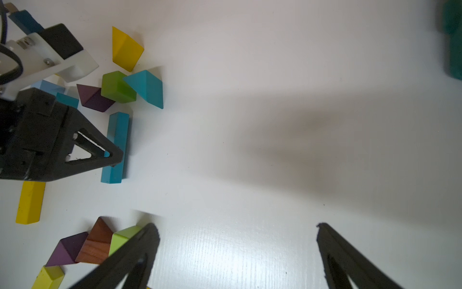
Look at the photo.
(1) Teleop question: on the wrist feed, do I drive up or down to aim at the green cube at column 116, row 90? Reply in plain English.
Solution: Head up to aim at the green cube at column 116, row 90.
(2) quick check: the green cube at column 116, row 90 left or right of the tool tip
Reply in plain English.
Solution: Left, no doubt.
(3) Along the approach direction, how far must the gripper still advance to reach the green cube at column 116, row 90? Reply in plain English.
Solution: The green cube at column 116, row 90: 15.8 centimetres.
